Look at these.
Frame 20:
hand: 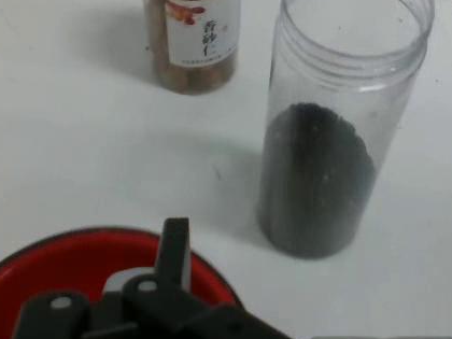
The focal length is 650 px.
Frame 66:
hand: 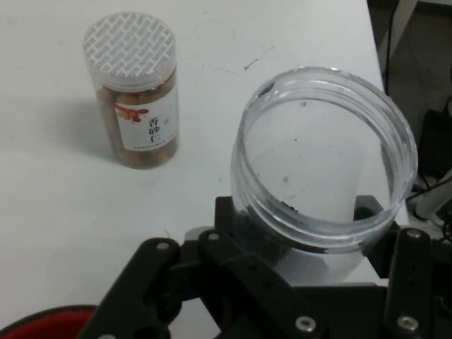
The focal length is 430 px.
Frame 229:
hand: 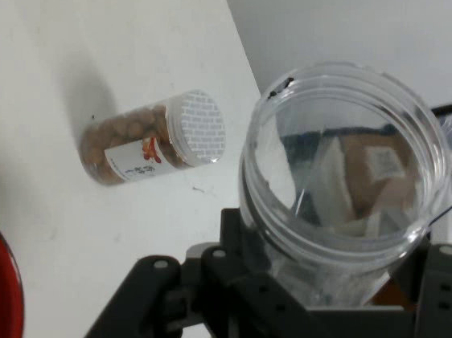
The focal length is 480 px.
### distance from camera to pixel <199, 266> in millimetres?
147 mm

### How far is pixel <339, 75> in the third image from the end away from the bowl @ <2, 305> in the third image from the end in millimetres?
198 mm

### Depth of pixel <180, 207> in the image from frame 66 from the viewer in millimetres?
368 mm

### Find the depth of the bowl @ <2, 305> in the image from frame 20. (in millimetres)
324 mm

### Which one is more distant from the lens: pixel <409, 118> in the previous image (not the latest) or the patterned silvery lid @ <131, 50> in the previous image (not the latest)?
pixel <409, 118> in the previous image (not the latest)

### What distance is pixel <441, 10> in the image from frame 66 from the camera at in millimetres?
1366 mm

